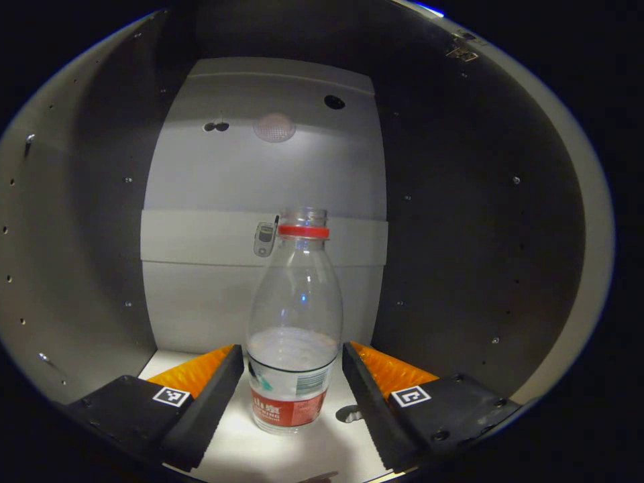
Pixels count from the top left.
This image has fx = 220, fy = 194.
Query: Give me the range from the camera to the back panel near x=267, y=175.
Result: 26.4 cm
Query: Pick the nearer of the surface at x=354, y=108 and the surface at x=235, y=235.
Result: The surface at x=235, y=235
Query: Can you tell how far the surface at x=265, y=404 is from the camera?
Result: 11.6 cm
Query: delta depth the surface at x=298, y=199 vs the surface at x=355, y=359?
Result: 15.7 cm
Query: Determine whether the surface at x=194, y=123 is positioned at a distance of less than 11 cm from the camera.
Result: No
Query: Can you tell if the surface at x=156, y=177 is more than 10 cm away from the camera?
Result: Yes
